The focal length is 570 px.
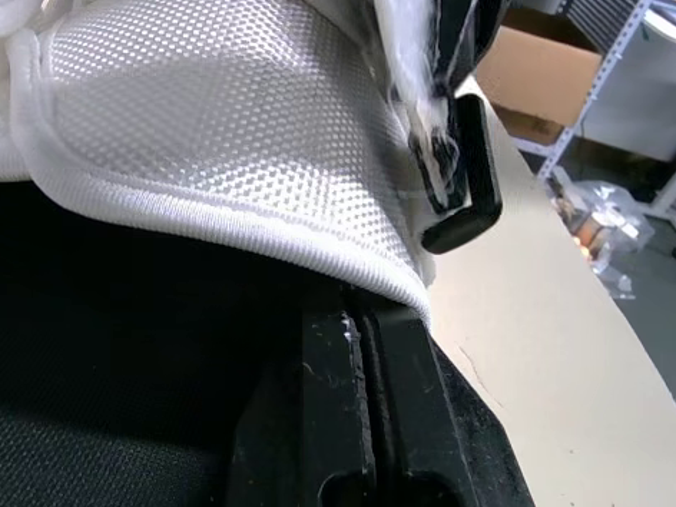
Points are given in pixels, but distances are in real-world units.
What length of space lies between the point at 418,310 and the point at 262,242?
0.084 feet

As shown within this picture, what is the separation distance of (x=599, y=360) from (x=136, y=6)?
141 mm

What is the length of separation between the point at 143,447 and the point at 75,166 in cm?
4.1

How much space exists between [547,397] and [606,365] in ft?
0.09

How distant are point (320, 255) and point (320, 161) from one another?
13 mm

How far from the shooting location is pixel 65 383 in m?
0.08

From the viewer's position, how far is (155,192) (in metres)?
0.07

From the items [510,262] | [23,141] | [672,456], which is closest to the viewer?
[23,141]

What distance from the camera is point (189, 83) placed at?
2.89 inches

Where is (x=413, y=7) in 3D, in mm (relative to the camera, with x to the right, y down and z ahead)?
(10, -33, 76)

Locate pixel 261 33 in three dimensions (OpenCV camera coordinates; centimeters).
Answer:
(-1.1, -3.2, 8.2)

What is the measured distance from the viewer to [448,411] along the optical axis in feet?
0.20

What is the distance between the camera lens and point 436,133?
8.5 cm

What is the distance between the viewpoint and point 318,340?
0.232ft

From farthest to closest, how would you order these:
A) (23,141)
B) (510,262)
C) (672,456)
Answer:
(510,262)
(672,456)
(23,141)

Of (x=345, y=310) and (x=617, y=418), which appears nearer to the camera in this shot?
(x=345, y=310)

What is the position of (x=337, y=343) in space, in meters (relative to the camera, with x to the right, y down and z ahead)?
(0.000, 0.011, 0.070)

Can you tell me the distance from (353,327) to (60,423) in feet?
0.14

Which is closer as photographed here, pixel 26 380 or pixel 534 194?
pixel 26 380

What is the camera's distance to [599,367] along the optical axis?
153mm

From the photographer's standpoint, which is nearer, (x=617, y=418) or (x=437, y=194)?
(x=437, y=194)

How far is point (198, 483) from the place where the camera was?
0.07m

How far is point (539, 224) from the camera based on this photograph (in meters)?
0.20
